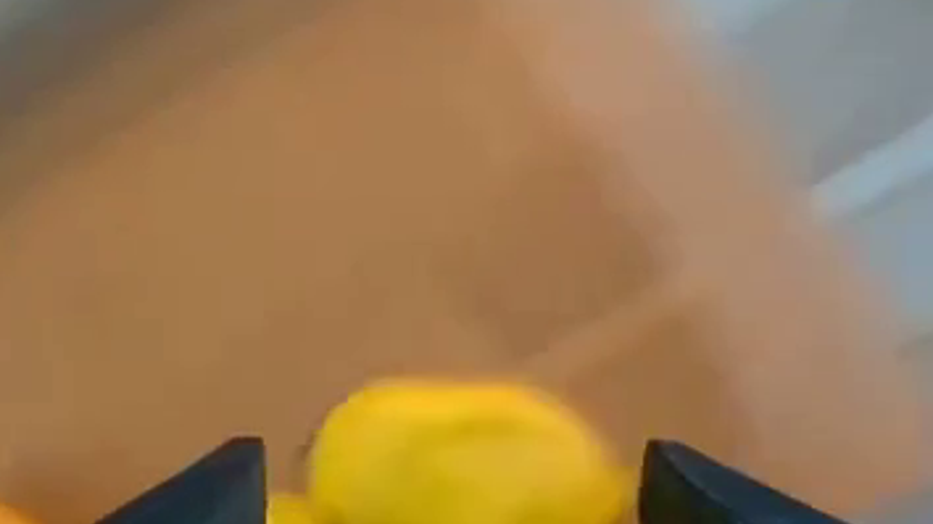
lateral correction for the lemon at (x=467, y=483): right
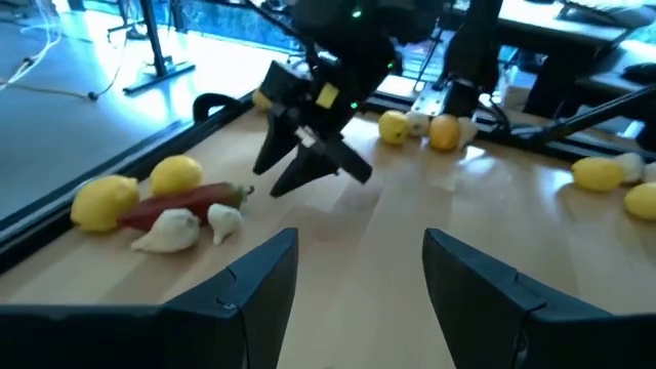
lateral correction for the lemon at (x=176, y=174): left
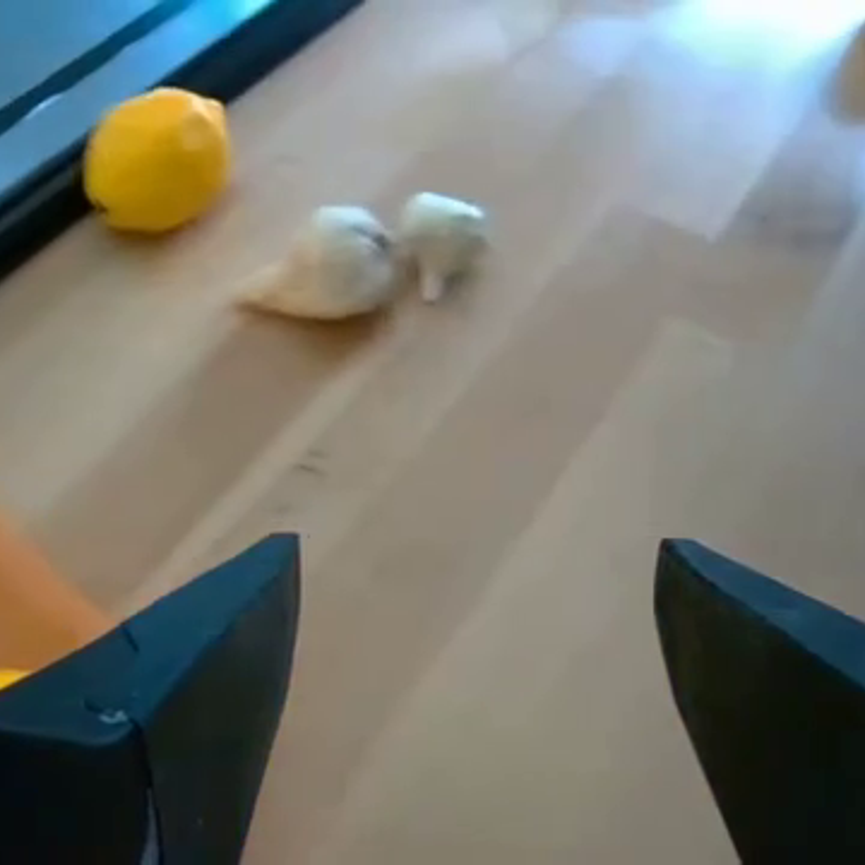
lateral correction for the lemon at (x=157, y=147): left
